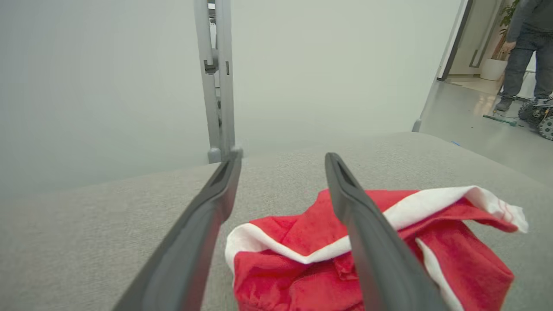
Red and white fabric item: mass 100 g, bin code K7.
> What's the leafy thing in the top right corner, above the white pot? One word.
Plant
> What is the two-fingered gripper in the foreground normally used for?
It's used for grasping and moving objects.
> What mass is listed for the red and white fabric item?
100 g
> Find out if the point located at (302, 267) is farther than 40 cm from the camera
no
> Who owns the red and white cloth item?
I can't tell who owns it from the photo.
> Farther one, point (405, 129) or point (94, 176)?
point (405, 129)
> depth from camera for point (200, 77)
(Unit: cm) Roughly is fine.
roughly 56 cm
